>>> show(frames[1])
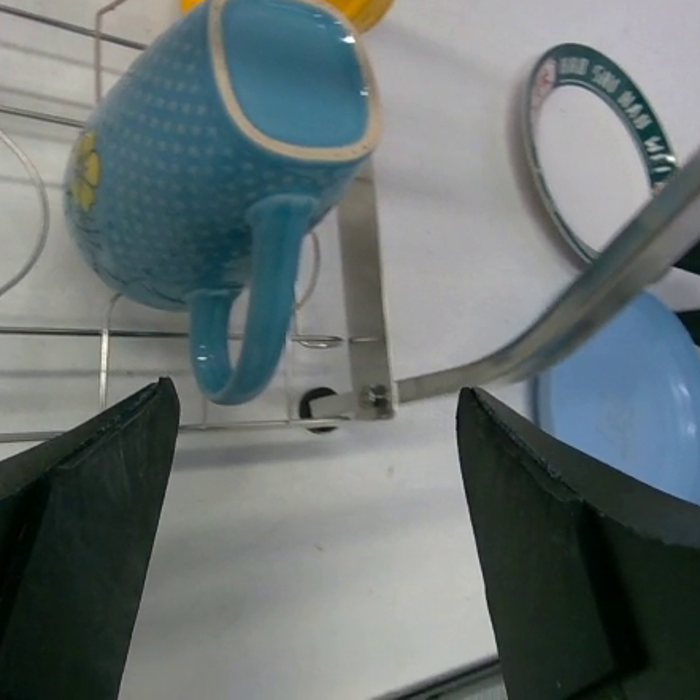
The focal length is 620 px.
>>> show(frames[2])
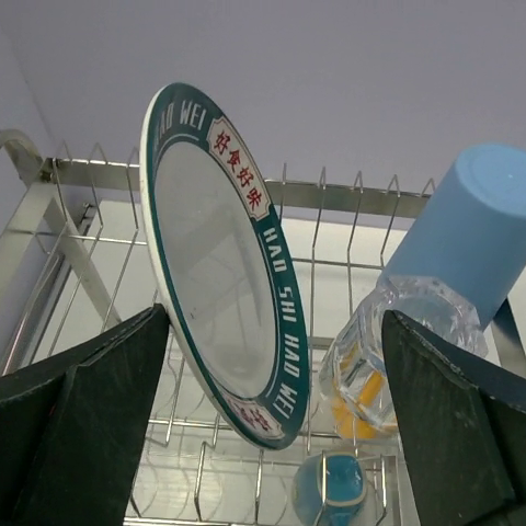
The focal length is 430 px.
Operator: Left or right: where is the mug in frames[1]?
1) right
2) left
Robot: 2
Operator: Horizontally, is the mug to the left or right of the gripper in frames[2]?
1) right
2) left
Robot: 1
